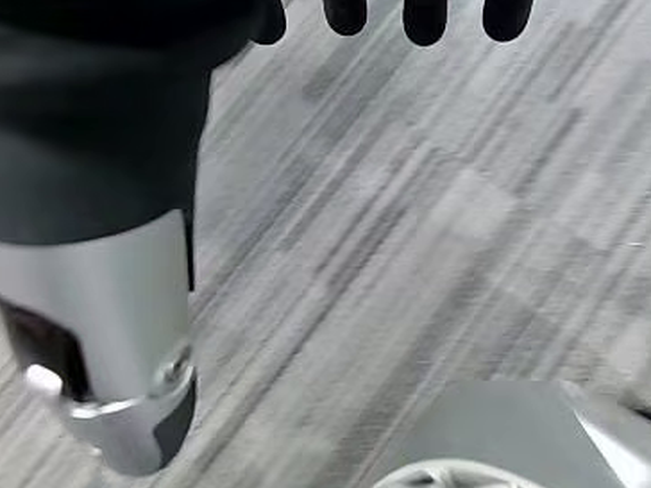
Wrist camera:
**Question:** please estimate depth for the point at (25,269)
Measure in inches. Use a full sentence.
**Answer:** In this image, the depth of the point at (25,269) is roughly 2.6 in.

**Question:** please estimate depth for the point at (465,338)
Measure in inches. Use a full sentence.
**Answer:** In this image, the depth of the point at (465,338) is roughly 21.9 in.

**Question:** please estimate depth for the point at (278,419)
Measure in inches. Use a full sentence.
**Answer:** In this image, the depth of the point at (278,419) is roughly 23.8 in.

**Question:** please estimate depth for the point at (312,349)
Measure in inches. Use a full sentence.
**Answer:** In this image, the depth of the point at (312,349) is roughly 23.9 in.

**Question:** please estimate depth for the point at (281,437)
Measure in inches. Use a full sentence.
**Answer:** In this image, the depth of the point at (281,437) is roughly 23.7 in.

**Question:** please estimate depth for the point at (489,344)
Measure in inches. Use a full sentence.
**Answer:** In this image, the depth of the point at (489,344) is roughly 21.5 in.

